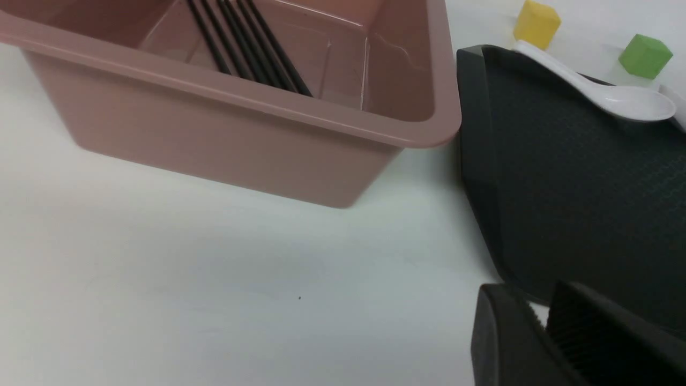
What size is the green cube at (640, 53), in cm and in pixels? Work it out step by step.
Physical span: about 4.8 cm
Endpoints: (628, 44), (661, 69)
Apparent span = sqrt((661 - 628)^2 + (69 - 44)^2) = 41 px
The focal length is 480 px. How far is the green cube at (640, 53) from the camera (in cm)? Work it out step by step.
Distance = focal length * physical span / apparent span = 480 * 4.8 / 41 = 56.2 cm
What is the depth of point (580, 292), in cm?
11.0
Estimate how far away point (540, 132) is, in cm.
41.9
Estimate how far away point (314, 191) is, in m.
0.288
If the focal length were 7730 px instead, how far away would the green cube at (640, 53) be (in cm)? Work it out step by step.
Distance = focal length * physical span / apparent span = 7730 * 4.8 / 41 = 905.0 cm
